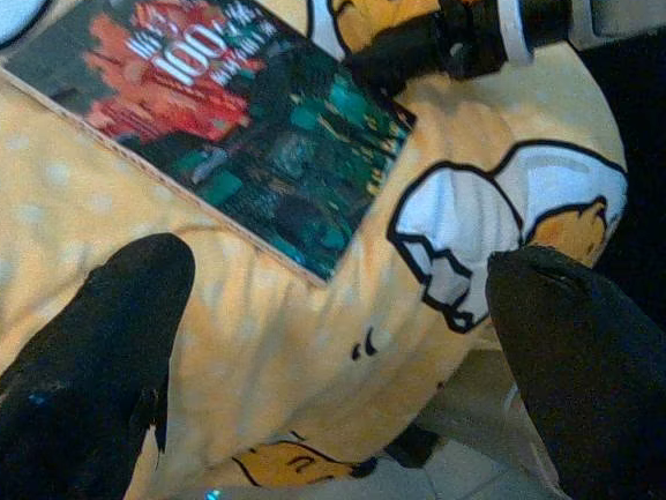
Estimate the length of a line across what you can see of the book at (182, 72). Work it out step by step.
Real size: about 20.5 cm
Endpoints: (78, 2), (372, 201)
Apparent size = sqrt((372 - 78)^2 + (201 - 2)^2) = 355 px
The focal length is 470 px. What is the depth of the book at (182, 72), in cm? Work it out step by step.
Depth = focal length * real size / apparent size = 470 * 20.5 / 355 = 27.1 cm
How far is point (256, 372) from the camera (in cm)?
26.1
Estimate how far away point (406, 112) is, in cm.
31.5
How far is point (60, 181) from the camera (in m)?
0.226
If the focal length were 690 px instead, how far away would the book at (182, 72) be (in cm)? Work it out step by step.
Depth = focal length * real size / apparent size = 690 * 20.5 / 355 = 39.8 cm
